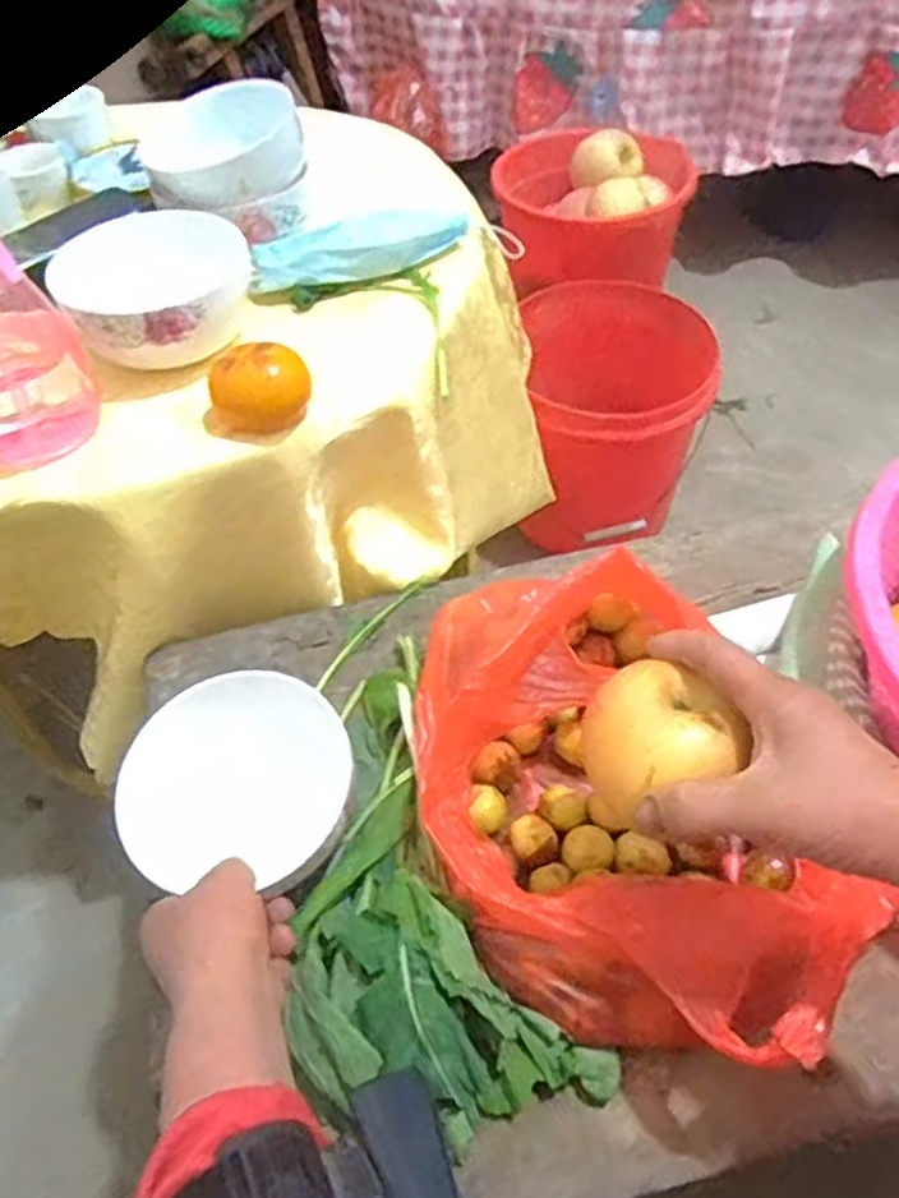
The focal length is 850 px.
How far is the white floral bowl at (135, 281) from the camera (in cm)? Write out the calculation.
Edges: (44, 278), (251, 278)
Real size ≈ 13.9 cm
Apparent size = 251 − 44 = 207 px
Distance from the camera = focal length × real size / apparent size = 850 × 13.9 / 207 = 57.1 cm
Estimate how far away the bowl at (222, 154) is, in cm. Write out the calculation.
Edges: (138, 146), (304, 146)
Real size ≈ 12.0 cm
Apparent size = 304 − 138 = 166 px
Distance from the camera = focal length × real size / apparent size = 850 × 12.0 / 166 = 61.4 cm
